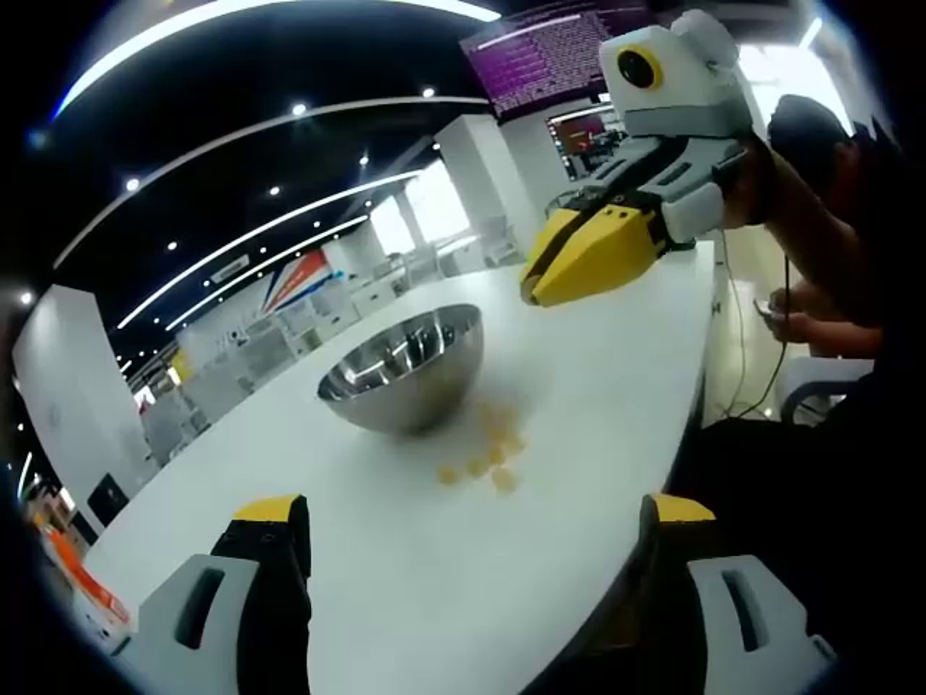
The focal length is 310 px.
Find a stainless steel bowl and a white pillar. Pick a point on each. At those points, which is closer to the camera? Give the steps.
Stainless steel bowl: at (410, 375), depth ≈ 24.3 cm
White pillar: at (483, 173), depth ≈ 381.4 cm
Compare the depths: 24.3 < 381.4
Closer: stainless steel bowl
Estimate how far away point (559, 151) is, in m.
0.742
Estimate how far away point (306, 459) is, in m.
0.359
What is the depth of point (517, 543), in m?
0.168
